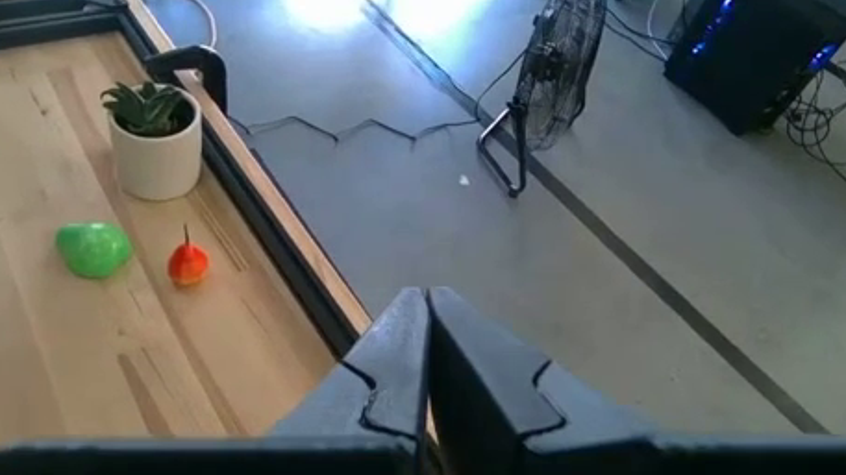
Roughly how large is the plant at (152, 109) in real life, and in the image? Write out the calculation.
Real size ≈ 6.7 cm
Edge pixels: (108, 109), (191, 109)
Apparent size = 191 - 108 = 83 px
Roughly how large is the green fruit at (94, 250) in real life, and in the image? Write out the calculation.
Real size ≈ 5.4 cm
Edge pixels: (58, 250), (130, 250)
Apparent size = 130 - 58 = 72 px
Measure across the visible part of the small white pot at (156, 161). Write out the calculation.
Real size ≈ 7.1 cm
Edge pixels: (115, 155), (199, 142)
Apparent size = sqrt((199 - 115)^2 + (155 - 142)^2) = 85 px
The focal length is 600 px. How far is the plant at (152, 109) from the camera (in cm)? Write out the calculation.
Depth = focal length * real size / apparent size = 600 * 6.7 / 83 = 48.4 cm
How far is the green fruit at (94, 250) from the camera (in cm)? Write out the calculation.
Depth = focal length * real size / apparent size = 600 * 5.4 / 72 = 45.0 cm
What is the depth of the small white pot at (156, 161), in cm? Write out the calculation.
Depth = focal length * real size / apparent size = 600 * 7.1 / 85 = 50.1 cm
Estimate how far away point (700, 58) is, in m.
2.57
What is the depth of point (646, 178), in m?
2.17
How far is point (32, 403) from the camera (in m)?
0.40
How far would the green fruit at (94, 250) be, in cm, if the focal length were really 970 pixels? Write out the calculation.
Depth = focal length * real size / apparent size = 970 * 5.4 / 72 = 72.8 cm
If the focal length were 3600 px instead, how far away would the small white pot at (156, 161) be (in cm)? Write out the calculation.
Depth = focal length * real size / apparent size = 3600 * 7.1 / 85 = 300.7 cm
